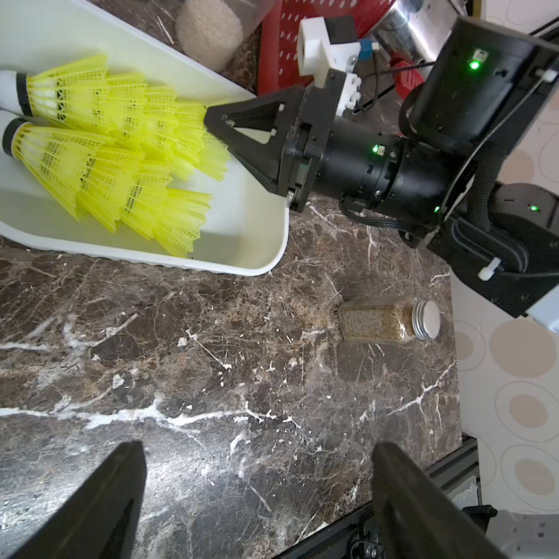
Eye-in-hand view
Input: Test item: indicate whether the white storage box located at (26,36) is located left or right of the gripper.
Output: left
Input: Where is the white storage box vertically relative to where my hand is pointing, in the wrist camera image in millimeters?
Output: 131 up
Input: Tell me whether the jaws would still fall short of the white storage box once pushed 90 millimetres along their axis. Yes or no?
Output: Yes.
